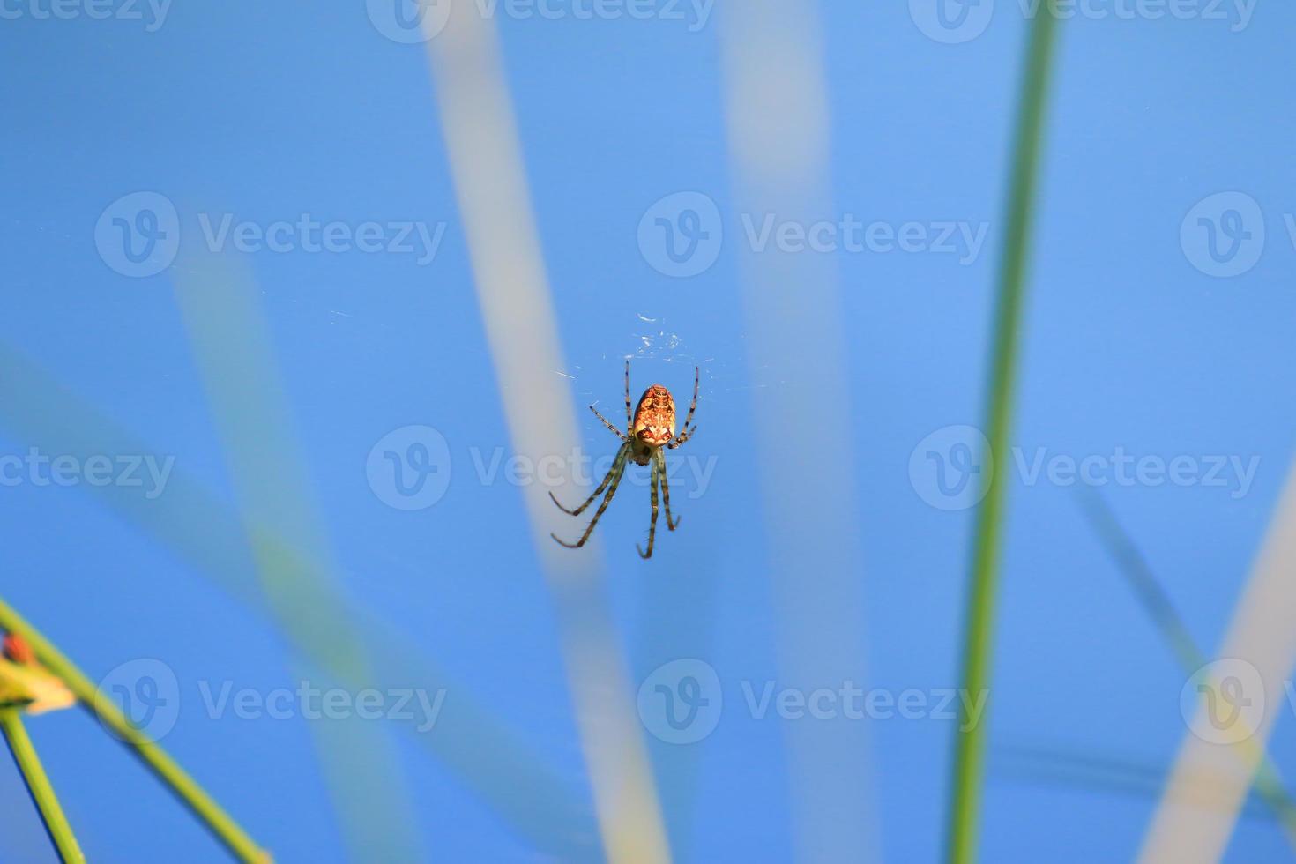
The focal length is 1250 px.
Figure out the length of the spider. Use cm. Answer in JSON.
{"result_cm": 2.5}
